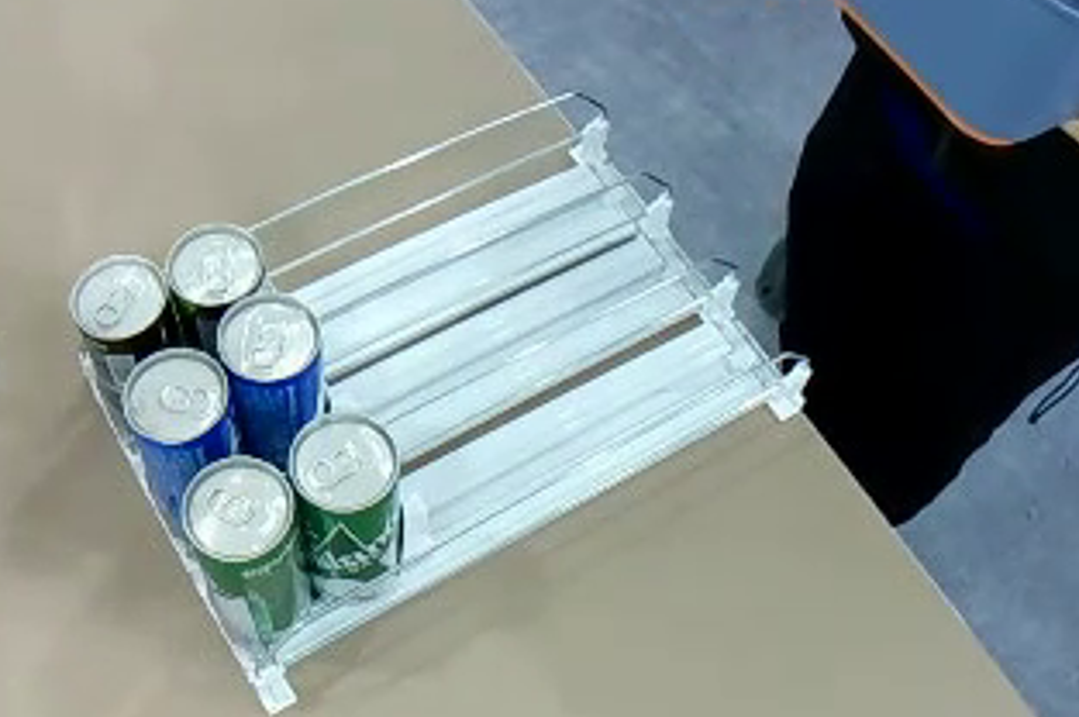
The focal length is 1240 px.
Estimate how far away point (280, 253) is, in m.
0.770
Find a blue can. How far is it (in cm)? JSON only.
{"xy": [180, 425], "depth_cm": 55.5}
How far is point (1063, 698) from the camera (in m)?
1.757
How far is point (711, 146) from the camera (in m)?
2.046
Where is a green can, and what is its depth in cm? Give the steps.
Location: (343, 460)
Edges: (301, 505), (398, 505)
Size in the image = 398 - 301 = 97 px
Actual size: about 4.6 cm
Depth = focal length * actual size / size in the image = 1240 * 4.6 / 97 = 58.8 cm
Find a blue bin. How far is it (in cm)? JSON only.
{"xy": [1008, 53], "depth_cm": 54.9}
